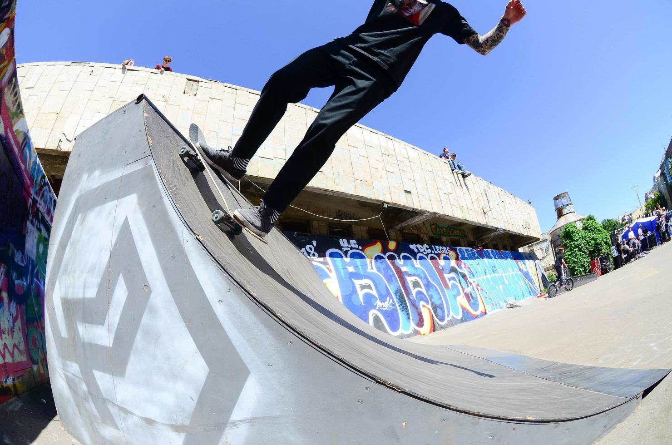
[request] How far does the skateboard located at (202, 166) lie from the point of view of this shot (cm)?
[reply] approximately 194.4 cm
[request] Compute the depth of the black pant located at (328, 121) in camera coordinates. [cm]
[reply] approximately 173.2 cm
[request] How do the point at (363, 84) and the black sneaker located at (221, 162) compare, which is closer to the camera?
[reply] the point at (363, 84)
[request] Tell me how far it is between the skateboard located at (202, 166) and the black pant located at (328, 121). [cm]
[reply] approximately 71.3 cm
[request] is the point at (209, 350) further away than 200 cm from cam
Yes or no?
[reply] no
